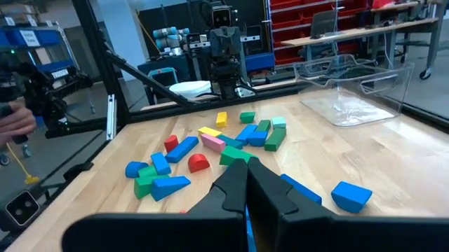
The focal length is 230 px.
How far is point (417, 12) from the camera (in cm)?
336.8
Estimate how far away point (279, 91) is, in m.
0.74
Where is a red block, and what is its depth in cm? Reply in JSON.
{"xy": [198, 163], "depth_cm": 42.2}
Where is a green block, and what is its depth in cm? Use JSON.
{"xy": [276, 137], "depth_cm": 46.5}
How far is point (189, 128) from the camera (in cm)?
63.2
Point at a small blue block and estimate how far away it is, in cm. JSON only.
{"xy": [351, 195], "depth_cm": 27.9}
